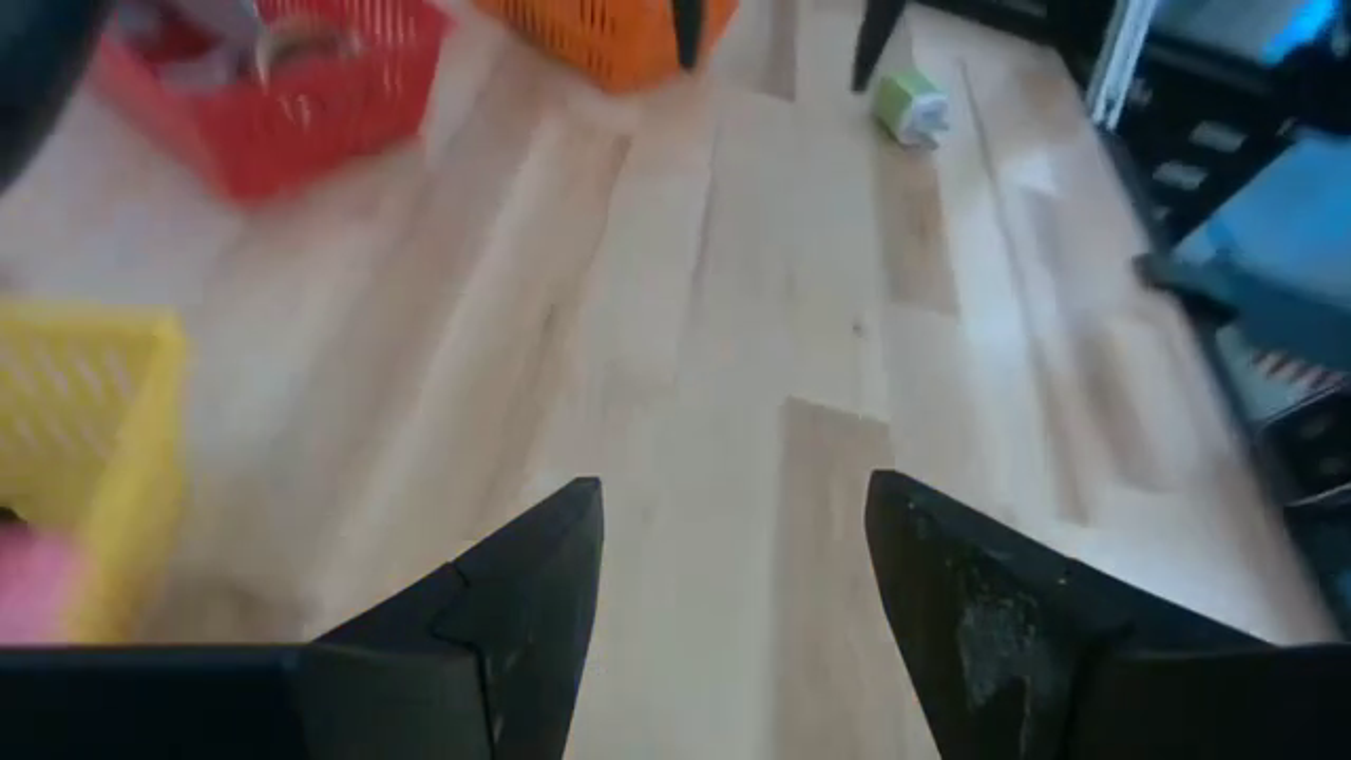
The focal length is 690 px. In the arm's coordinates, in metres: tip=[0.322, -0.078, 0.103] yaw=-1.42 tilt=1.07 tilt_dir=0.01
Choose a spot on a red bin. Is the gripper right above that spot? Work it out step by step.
Red bin: pixel (260, 136)
Spot straight below the gripper: (621, 703)
Error right in the image ≈ -0.149 m
Error up in the image ≈ 0.170 m
Image right, in the arm's axes = (cos(yaw), sin(yaw)) = (cos(-1.42), sin(-1.42)) = (0.150, -0.989)
Image up, in the arm's axes = (-sin(yaw), cos(yaw)) = (0.989, 0.150)
Move = error right × image right + error up × image up = -0.149 × (0.150, -0.989) + 0.170 × (0.989, 0.150) = (0.146, 0.173) m
New position = tip + move = (0.322, -0.078) + (0.146, 0.173) = (0.468, 0.095) m
Distance to move = √(0.146² + 0.173²) = 0.226 m
Lined up (within 0.02 m)? 0.226 ≥ 0.02, so no
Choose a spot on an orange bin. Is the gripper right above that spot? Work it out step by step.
Orange bin: pixel (613, 34)
Spot straight below the gripper: (621, 703)
Error right in the image ≈ -0.030 m
Error up in the image ≈ 0.299 m
Image right, in the arm's axes = (cos(yaw), sin(yaw)) = (cos(-1.42), sin(-1.42)) = (0.150, -0.989)
Image up, in the arm's axes = (-sin(yaw), cos(yaw)) = (0.989, 0.150)
Move = error right × image right + error up × image up = -0.030 × (0.150, -0.989) + 0.299 × (0.989, 0.150) = (0.291, 0.075) m
New position = tip + move = (0.322, -0.078) + (0.291, 0.075) = (0.613, -0.003) m
Distance to move = √(0.291² + 0.075²) = 0.301 m
Lined up (within 0.02 m)? 0.301 ≥ 0.02, so no
